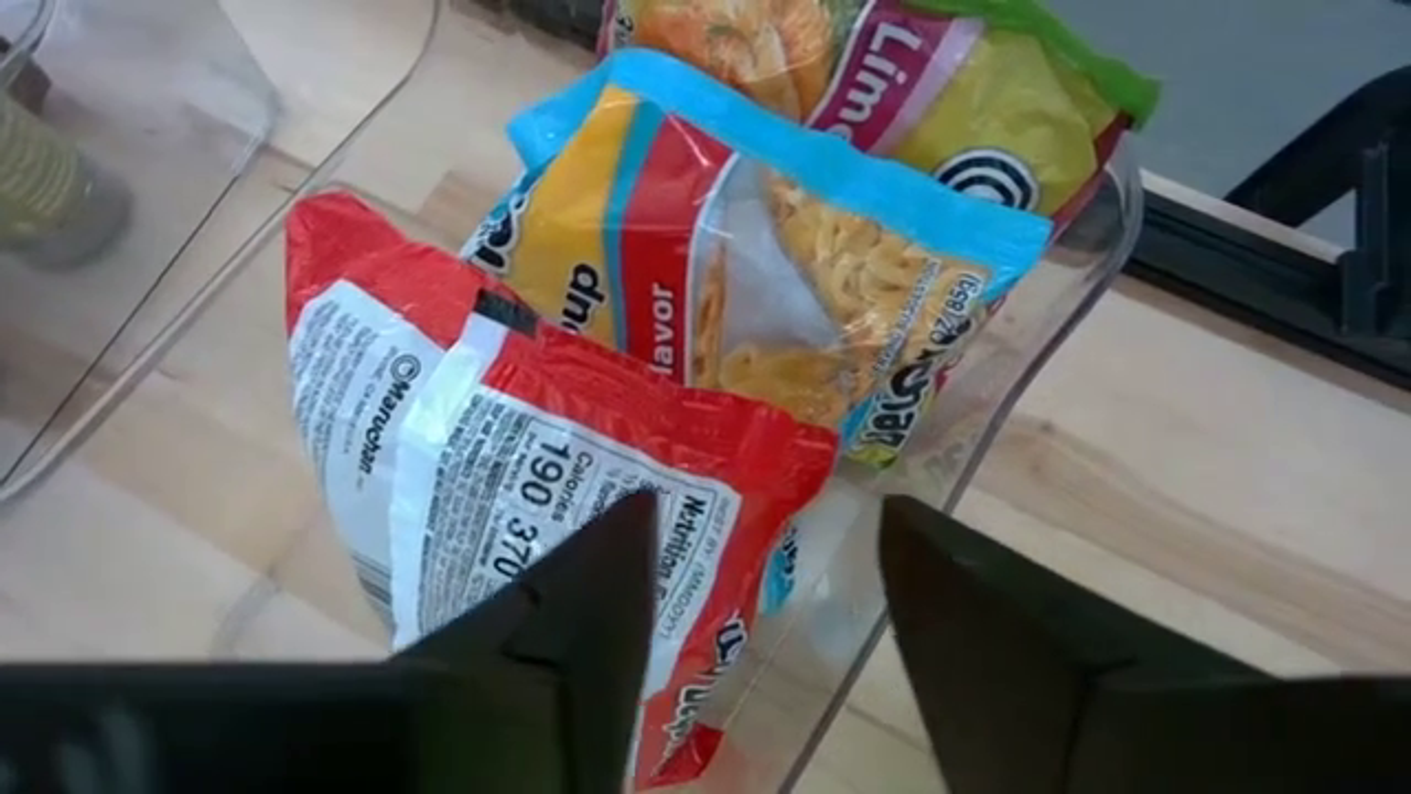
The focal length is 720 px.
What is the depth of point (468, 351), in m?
0.13
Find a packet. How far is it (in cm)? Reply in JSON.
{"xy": [525, 426], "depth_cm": 12.5}
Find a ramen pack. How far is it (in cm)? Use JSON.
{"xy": [737, 250], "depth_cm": 13.9}
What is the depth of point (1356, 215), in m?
0.24
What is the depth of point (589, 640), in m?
0.07
